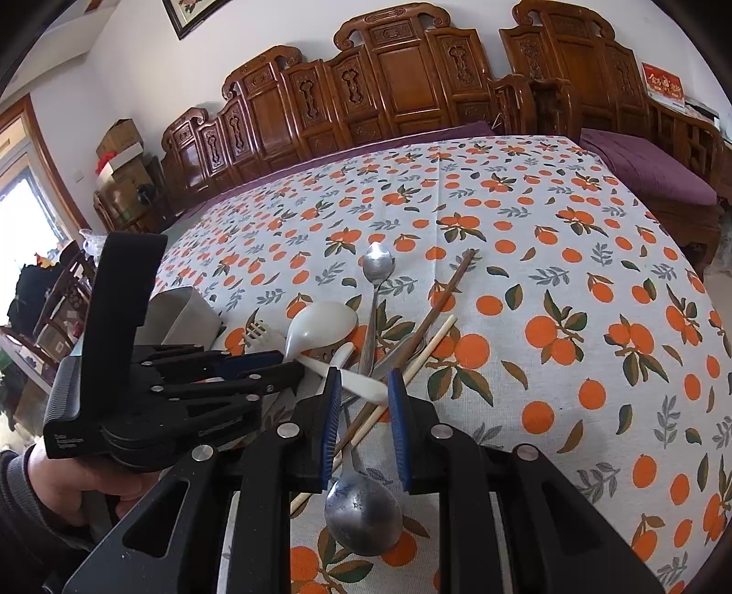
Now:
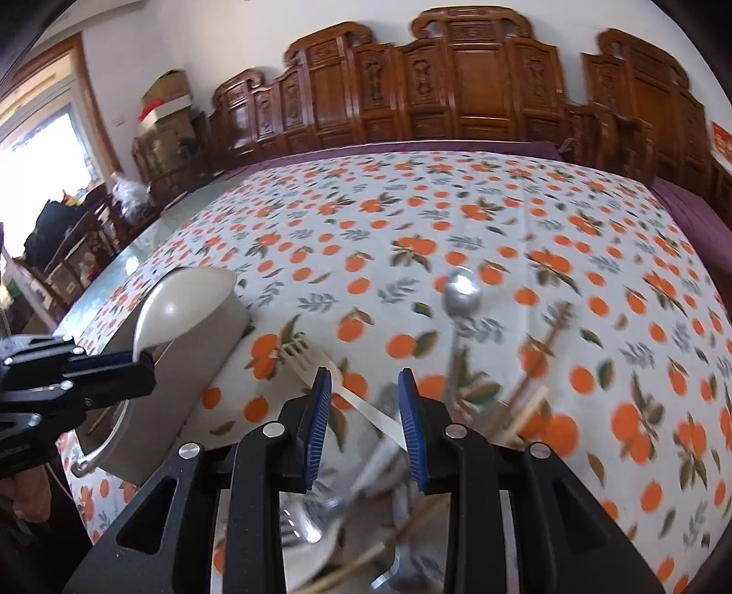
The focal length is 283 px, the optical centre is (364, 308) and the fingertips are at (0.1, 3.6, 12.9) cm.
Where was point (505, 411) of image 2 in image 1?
[419, 341]
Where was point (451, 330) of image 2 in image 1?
[371, 291]
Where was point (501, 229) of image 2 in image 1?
[416, 207]
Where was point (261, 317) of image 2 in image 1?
[230, 318]
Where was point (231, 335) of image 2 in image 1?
[209, 336]
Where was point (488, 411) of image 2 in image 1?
[404, 343]
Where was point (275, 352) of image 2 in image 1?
[242, 340]
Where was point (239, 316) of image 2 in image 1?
[214, 321]
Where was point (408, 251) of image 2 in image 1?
[338, 242]
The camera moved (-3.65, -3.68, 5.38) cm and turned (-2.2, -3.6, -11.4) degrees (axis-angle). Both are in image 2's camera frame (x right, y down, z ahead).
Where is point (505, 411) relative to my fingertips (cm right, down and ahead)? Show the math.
Same point in image 1: (419, 341)
Lens distortion: too large to triangulate
Depth: about 14.4 cm
Right of the camera: about 8.3 cm
Down from the camera: about 6.1 cm
From the fingertips = (right, down, depth) - fingertips = (8.3, 6.1, 14.4) - (0.1, 3.6, 12.9) = (8.2, 2.5, 1.5) cm
Between the fingers? no
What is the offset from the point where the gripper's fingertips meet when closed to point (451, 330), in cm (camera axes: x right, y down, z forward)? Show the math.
Same point in image 1: (371, 291)
Lens distortion: small
Without the rotation = (371, 291) rotated by (2.2, 3.6, 11.4) degrees = (393, 284)
Parallax in x = 393 - 451 = -58 px
Pixels from centre = 393 - 364 = 29 px
Depth = (focal length * move right - pixels from centre * move ahead) / parallax = (283 * (-3.65) - 29 * 5.38) / (-58) = (-1032.95 - 156.02) / (-58) = -1188.97 / (-58) = 20.5 cm
Right of the camera: about 6.5 cm
Down from the camera: about 1.6 cm
From the fingertips = (right, down, depth) - fingertips = (6.5, 1.6, 20.5) - (0.1, 3.6, 12.9) = (6.4, -2.0, 7.6) cm
Between the fingers? no
